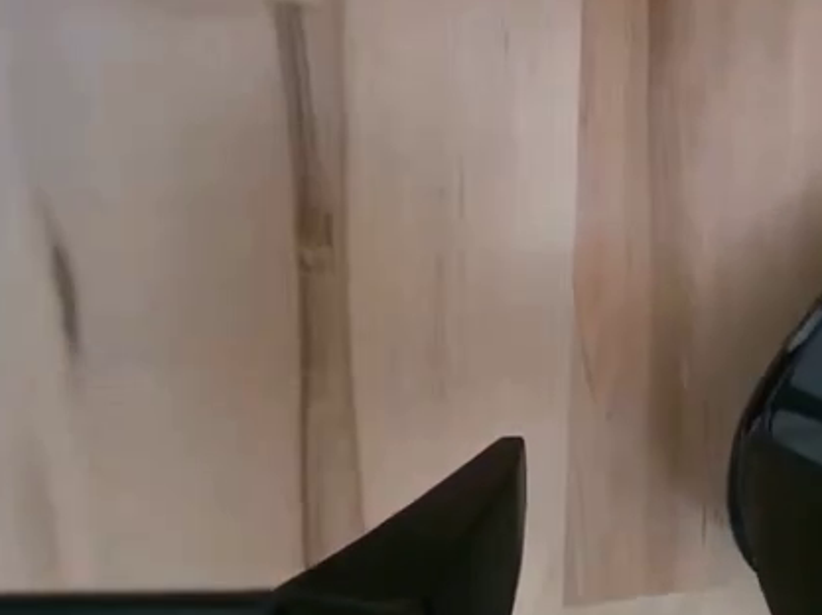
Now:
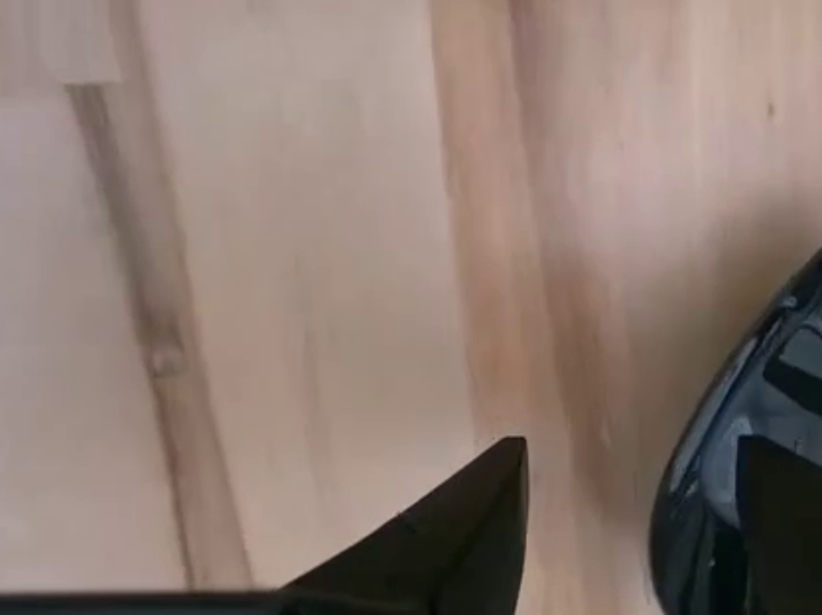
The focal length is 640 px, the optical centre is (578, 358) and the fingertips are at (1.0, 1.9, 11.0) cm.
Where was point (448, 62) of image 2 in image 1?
[592, 45]
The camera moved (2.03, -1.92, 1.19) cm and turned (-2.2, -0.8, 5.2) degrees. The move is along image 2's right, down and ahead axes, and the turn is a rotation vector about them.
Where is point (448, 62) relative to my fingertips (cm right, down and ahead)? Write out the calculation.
In image 1: (592, 45)
Lens distortion: small
With the camera's turn undone = (592, 45) rotated by (2.2, 0.8, -5.2) degrees = (571, 14)
Disparity in x = 571 - 448 = 123 px
Pixels from centre = 571 - 578 = -7 px
Depth = (focal length · move right - pixels from centre · move ahead) / disparity = (640 · 2.03 - (-7) · 1.19) / 123 = (1299.2 - (-8.33)) / 123 = 1307.53 / 123 = 10.6 cm
Right of the camera = (x - centre x) · depth / focal length = (448 - 578) · 10.6 / 640 = -2.2 cm
Down from the camera = (y - centre y) · depth / focal length = (62 - 358) · 10.6 / 640 = -4.9 cm
Offset = (right, down, depth) - fingertips = (-2.2, -4.9, 10.6) - (1.0, 1.9, 11.0) = (-3.2, -6.8, -0.4) cm
Would the fingertips close on that exact spot? no
